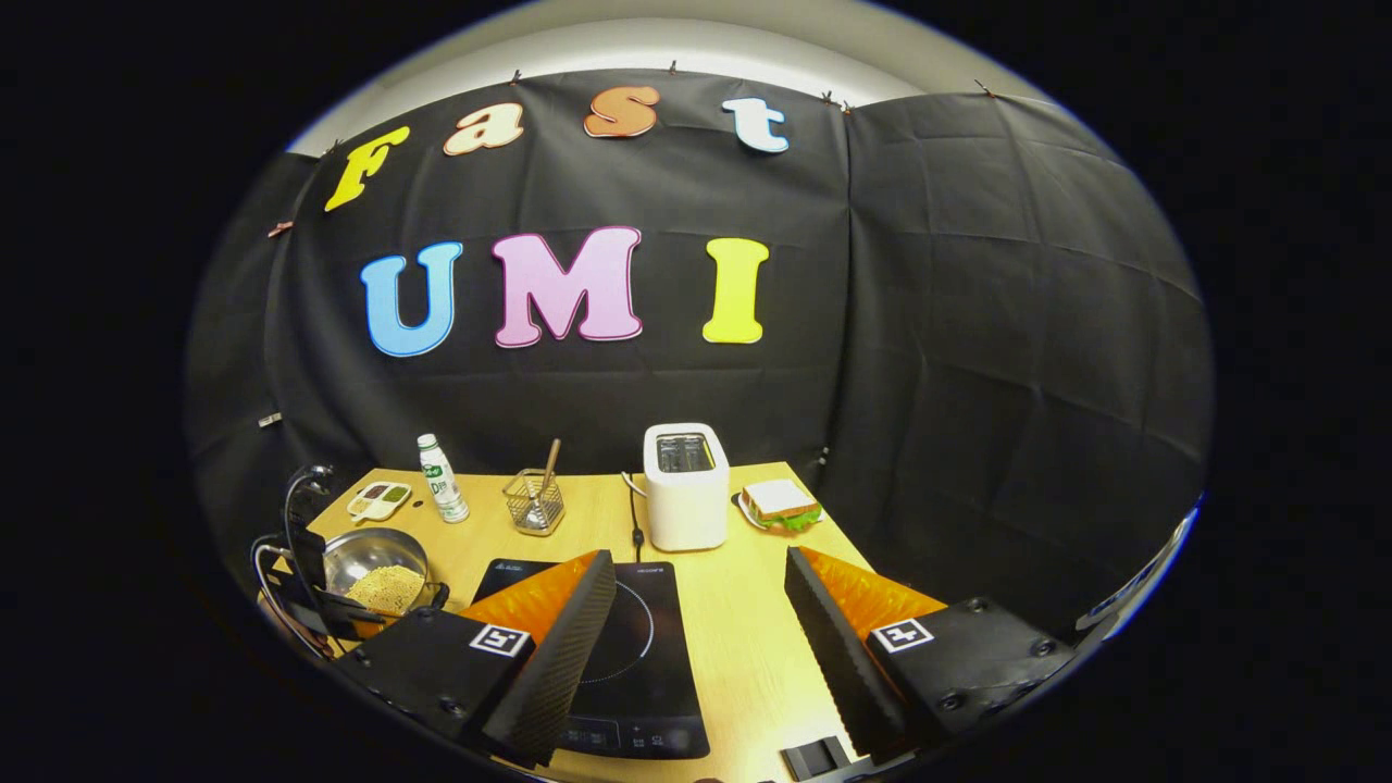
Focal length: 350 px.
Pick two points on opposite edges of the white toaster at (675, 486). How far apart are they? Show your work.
Real size ≈ 12.1 cm
Edge pixels: (646, 489), (728, 483)
Apparent size = √((728 - 646)² + (489 - 483)²) = 82 px
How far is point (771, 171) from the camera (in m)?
0.782
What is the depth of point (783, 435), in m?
1.043
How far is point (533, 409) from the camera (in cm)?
85.4
